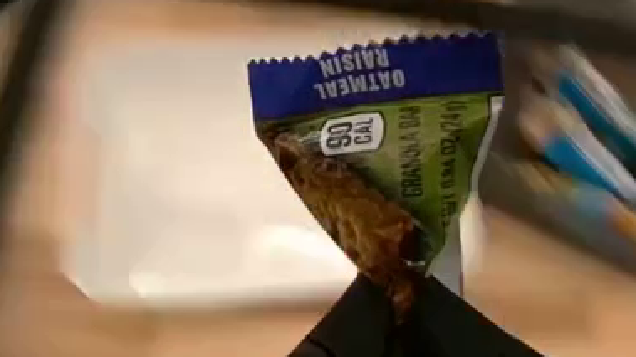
1. What's the extra depth of the spot at (47, 72) beyond the spot at (474, 352)?
roughly 30.7 cm
2. the white tray at (185, 183) further than 50 cm from cam
no
3. Which sits closer to the camera, the spot at (467, 329) or the granola bar at (378, 131), in this frame?
the spot at (467, 329)
4. in the picture how much farther away the spot at (609, 71) is than the spot at (588, 191)
roughly 6.4 cm
5. In this picture, how far from the camera is the spot at (145, 185)?
roughly 34.2 cm
6. Find the distance between the spot at (524, 79) and the camera.
roughly 39.3 cm
7. The spot at (524, 79) and the white tray at (185, 183): distance?
roughly 25.0 cm
